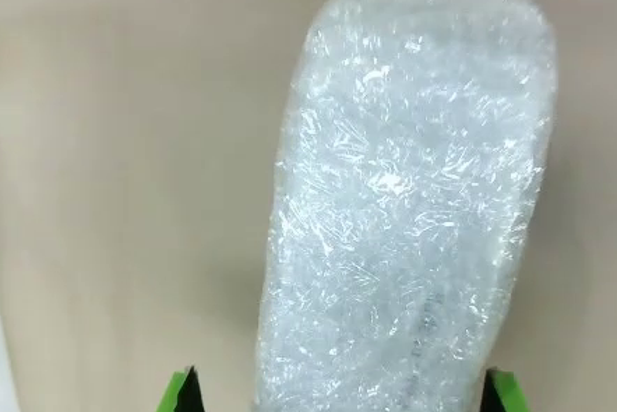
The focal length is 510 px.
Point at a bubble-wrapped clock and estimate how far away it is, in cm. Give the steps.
Location: (405, 239)
Edges: (274, 204), (521, 252)
Apparent span = √((521 − 274)² + (252 − 204)²) = 252 px
True span ≈ 5.2 cm
Depth = focal length × true span ÷ apparent span = 510 × 5.2 ÷ 252 = 10.5 cm
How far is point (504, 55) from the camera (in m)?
0.084
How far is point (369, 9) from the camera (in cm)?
8.7
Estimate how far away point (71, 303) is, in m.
0.231
